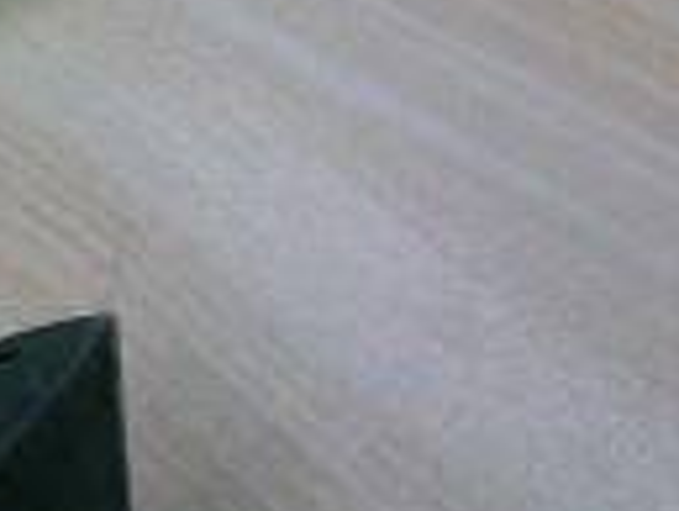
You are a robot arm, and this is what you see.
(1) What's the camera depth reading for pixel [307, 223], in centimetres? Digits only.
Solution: 12.0
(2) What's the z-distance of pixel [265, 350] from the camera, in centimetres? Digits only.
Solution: 11.3
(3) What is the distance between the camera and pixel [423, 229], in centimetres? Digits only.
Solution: 11.8
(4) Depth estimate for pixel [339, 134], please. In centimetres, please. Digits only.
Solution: 12.5
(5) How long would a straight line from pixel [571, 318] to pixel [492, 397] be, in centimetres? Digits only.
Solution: 1.2
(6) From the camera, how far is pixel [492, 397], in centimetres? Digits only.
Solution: 10.8
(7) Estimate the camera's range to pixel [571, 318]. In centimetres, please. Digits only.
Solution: 11.1
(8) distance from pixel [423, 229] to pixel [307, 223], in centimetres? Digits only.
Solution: 1.2
